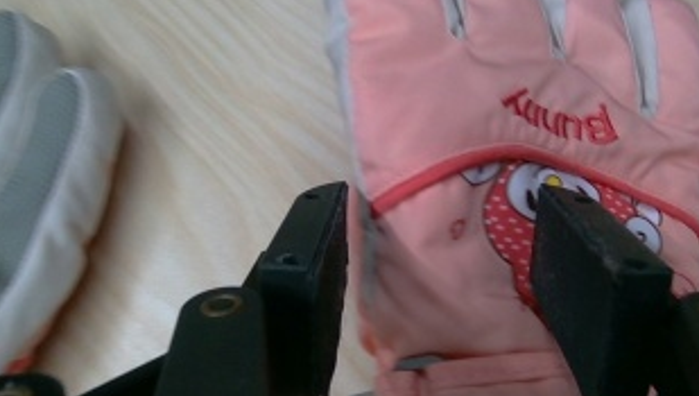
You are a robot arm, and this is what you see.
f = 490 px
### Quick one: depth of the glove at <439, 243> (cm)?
About 8.8 centimetres from the camera.

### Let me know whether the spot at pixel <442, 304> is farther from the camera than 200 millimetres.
no

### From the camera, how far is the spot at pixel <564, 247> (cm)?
I'd estimate 7.8 centimetres.

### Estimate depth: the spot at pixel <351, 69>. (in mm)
Roughly 92 millimetres.

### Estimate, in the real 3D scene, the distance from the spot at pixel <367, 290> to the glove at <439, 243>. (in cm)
Close to 1.6 centimetres.

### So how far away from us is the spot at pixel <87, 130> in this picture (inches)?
That's 6.0 inches.

